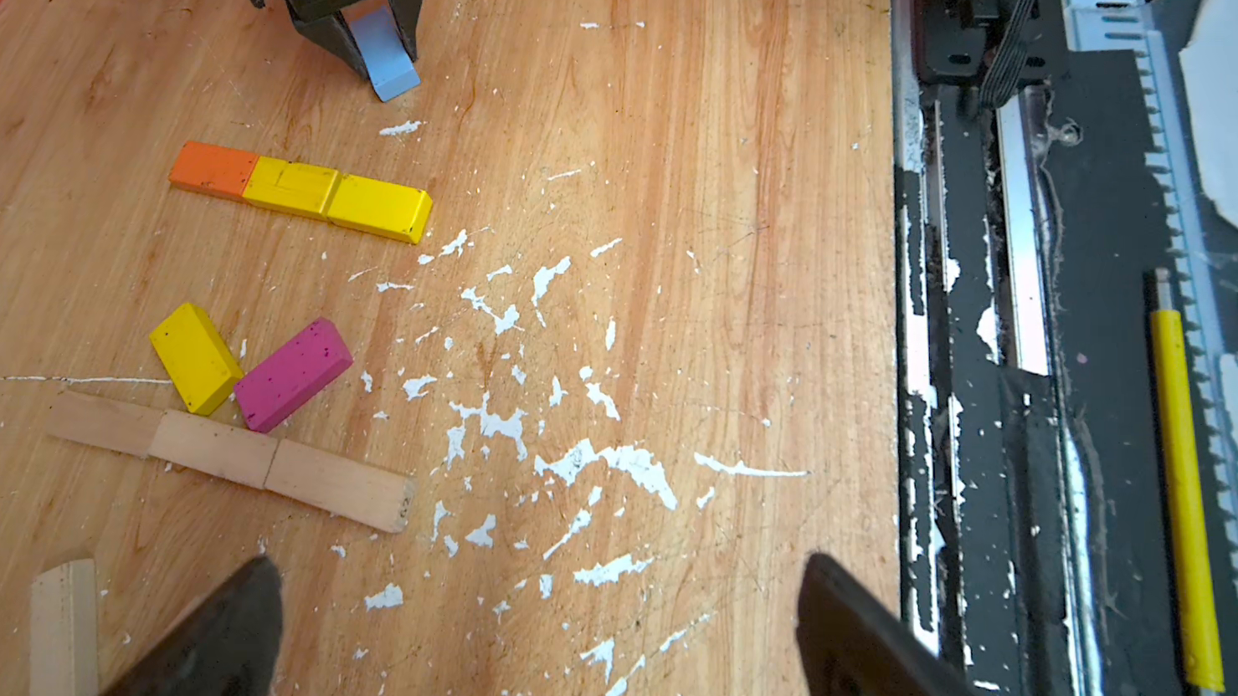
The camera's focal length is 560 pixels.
### Hit the orange block at x=213, y=168 from its left side, as seen in the image: would it move toward the picture's middle?
yes

### If the light blue block at x=391, y=70 were stacked directly on top of the yellow block at x=196, y=356, which way would the light blue block at x=391, y=70 have to shift sideways in the image: left or right?
left

### If this photo were flipped top-to-bottom, on which side would the light blue block at x=391, y=70 appear, left or right?
left

